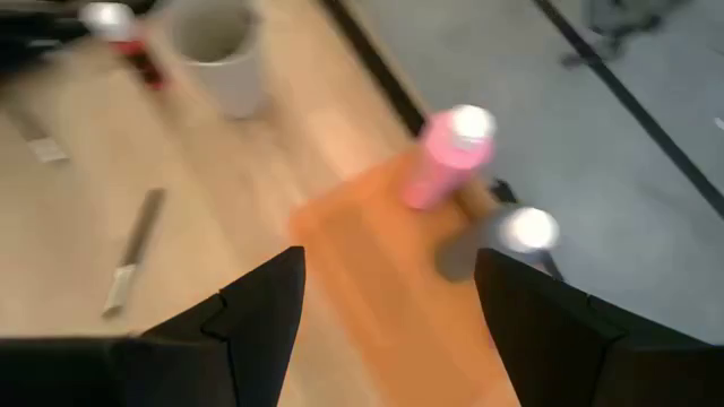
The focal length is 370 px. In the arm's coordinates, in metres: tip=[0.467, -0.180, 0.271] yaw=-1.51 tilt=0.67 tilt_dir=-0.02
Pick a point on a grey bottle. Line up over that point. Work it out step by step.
Grey bottle: at (510, 235)
Spot straight below the gripper: (352, 301)
Error right in the picture: about 0.100 m
Error up in the picture: about 0.037 m
Picture right, in the arm's axes = (cos(yaw), sin(yaw)) = (cos(-1.51), sin(-1.51)) = (0.061, -0.998)
Picture up, in the arm's axes = (-sin(yaw), cos(yaw)) = (0.998, 0.061)
Move = error right * picture right + error up * picture up = 0.100 * (0.061, -0.998) + 0.037 * (0.998, 0.061) = (0.043, -0.098) m
Goal = tip + move = (0.467, -0.180) + (0.043, -0.098) = (0.510, -0.278) m
Length of the move = sqrt(0.043^2 + (-0.098)^2) = 0.107 m
Lined up already (within 0.02 m)? 0.107 >= 0.02, so no
